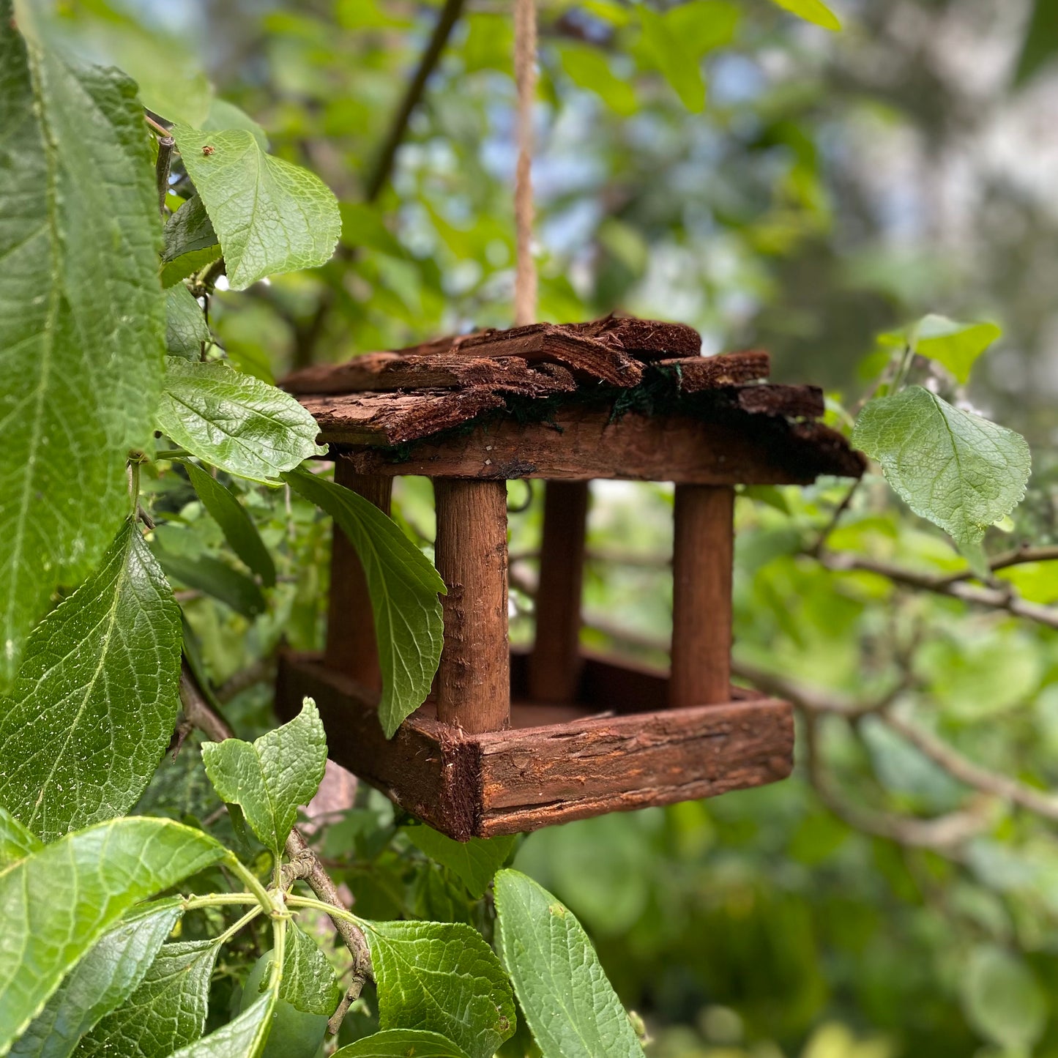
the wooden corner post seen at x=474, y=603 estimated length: 0.079 meters
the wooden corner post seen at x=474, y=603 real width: 0.020 meters
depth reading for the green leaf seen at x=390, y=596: 0.441 meters
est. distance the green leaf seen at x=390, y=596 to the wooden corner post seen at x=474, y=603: 0.029 meters
